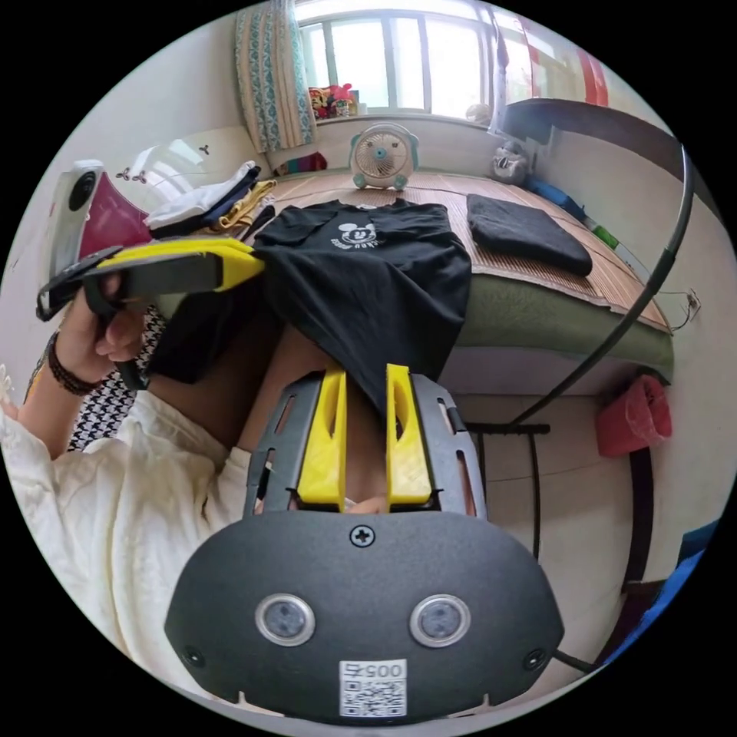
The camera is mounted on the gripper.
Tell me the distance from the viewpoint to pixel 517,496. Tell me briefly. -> About 61.4 cm from the camera.
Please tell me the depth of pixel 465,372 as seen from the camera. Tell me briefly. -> Maybe 71.0 cm.
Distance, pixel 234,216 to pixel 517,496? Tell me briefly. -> Estimated: 133.3 cm.
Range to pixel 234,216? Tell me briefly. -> I'd estimate 46.0 cm.
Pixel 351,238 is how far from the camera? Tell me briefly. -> Looks like 50.1 cm.
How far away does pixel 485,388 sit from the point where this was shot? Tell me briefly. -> It's 79.0 cm away.
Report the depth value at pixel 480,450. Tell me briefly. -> Around 71.8 cm.
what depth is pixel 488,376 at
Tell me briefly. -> Around 71.5 cm.
